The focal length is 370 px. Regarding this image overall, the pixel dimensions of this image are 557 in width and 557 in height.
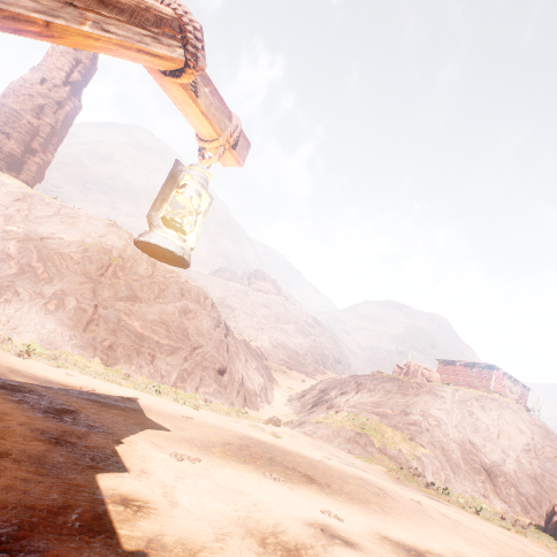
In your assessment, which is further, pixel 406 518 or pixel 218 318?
pixel 218 318

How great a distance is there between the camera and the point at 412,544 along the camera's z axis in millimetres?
7275

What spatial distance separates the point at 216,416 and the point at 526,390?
46.7m

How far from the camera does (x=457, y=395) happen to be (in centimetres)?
3016

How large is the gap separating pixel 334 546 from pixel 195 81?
632 centimetres

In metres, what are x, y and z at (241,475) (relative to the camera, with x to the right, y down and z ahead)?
(-0.90, 4.84, 8.60)

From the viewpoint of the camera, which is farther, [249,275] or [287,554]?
[249,275]

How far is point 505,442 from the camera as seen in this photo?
25564mm

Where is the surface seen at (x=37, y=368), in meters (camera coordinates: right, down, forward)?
(-9.97, 3.84, 15.43)

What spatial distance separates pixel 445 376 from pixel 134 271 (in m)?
41.2

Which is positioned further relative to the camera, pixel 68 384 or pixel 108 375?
pixel 108 375

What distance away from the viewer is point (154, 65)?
129cm

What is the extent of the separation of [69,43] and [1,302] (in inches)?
1091

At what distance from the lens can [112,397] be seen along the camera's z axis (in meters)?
14.2

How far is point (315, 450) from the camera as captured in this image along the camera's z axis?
1998cm

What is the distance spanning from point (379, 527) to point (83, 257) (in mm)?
29755

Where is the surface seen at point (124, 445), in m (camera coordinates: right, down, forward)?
(-3.30, 3.65, 7.78)

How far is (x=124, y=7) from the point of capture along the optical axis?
109cm

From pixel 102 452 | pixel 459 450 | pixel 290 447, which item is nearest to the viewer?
pixel 102 452

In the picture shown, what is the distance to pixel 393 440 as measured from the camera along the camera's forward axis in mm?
23097

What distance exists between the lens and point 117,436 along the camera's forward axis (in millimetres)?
8473

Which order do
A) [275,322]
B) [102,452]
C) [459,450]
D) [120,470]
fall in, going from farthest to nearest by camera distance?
[275,322]
[459,450]
[102,452]
[120,470]

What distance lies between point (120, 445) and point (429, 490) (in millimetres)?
17966
